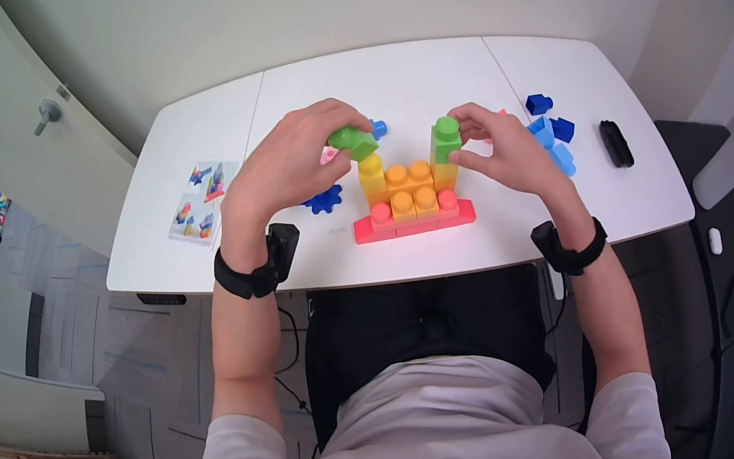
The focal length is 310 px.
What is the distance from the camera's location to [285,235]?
0.335m

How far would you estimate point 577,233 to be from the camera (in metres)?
0.278

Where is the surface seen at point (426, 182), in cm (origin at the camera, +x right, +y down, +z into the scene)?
(8.3, -6.5, 41.9)

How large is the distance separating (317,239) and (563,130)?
1.710ft

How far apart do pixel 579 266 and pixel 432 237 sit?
0.235 meters

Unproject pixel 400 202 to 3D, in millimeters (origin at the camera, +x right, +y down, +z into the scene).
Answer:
(45, -36, 414)

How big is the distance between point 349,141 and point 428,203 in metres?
0.149

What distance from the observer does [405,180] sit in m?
0.412

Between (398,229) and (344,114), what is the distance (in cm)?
21.7

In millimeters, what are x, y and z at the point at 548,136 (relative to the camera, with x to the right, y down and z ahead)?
(338, -167, 476)

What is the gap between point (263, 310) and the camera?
311mm

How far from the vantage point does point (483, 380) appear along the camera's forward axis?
0.367 metres

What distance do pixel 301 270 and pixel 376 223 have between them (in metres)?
0.153

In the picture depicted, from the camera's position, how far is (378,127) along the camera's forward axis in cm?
54.3

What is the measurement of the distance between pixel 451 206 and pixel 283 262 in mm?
243

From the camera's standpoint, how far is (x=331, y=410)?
1.616 ft

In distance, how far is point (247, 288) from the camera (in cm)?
28.6

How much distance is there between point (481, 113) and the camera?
0.312m
